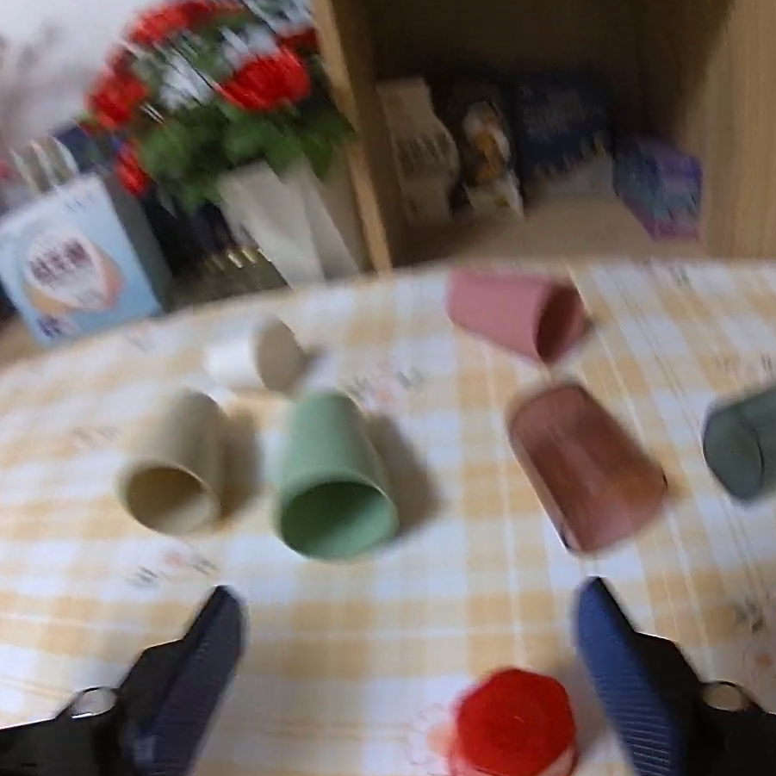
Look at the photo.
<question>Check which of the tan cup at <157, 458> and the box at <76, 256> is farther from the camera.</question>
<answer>The box</answer>
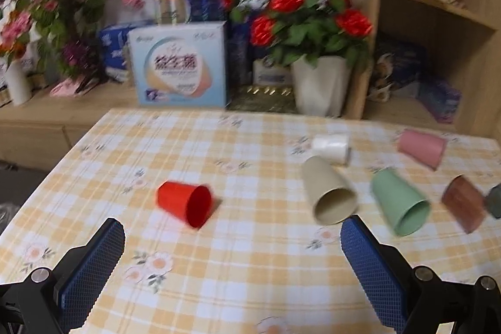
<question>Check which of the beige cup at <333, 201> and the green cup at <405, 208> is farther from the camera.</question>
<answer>The beige cup</answer>
